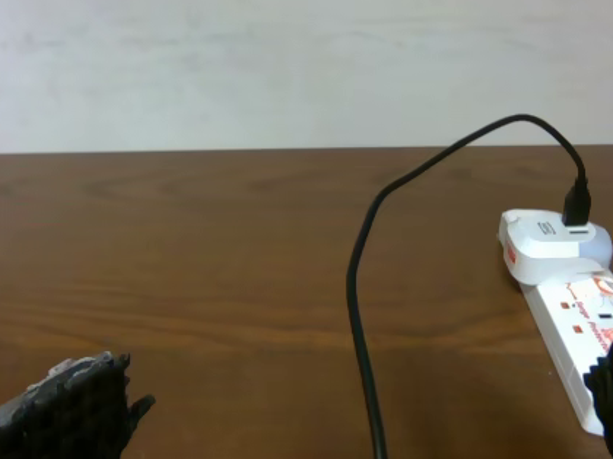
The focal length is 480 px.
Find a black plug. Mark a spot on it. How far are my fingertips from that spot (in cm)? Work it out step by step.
Where the fingertips would meet: at (349, 394), depth ≈ 9.5 cm
Black plug: at (577, 209), depth ≈ 33.4 cm
Ahead = object depth − fingertip depth = 33.4 − 9.5 = 23.9 cm
Right of the fingertips ≈ 16.1 cm
Down from the fingertips ≈ -4.3 cm
Total distance = √(ahead² + right² + down²) = √(23.9² + 16.1² + (-4.3)²) = 29.1 cm
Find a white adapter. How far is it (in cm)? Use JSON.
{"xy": [556, 254], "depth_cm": 32.8}
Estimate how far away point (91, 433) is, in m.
0.081
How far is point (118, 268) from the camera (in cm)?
41.2
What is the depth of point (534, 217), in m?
0.348
